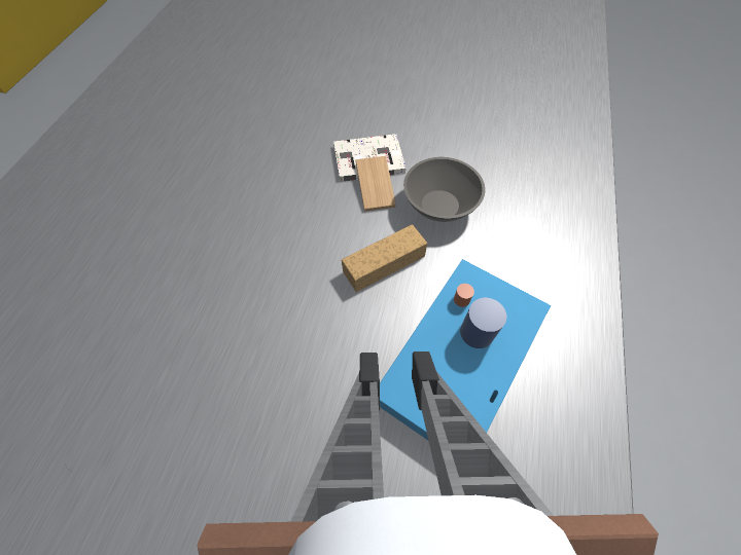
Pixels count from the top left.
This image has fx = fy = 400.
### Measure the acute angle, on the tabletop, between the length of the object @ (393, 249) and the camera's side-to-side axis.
30 deg.

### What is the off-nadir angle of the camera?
30 deg.

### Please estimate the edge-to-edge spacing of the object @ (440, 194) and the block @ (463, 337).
4.9 cm.

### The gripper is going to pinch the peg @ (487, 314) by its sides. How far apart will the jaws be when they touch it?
3.3 cm.

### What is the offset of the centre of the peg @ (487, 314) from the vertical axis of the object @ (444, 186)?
18.2 cm.

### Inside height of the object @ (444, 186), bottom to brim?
3.3 cm.

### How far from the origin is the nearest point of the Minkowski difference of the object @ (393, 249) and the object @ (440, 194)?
1.6 cm.

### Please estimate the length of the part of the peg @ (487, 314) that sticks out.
4.3 cm.

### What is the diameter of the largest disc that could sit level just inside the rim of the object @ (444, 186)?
8.9 cm.

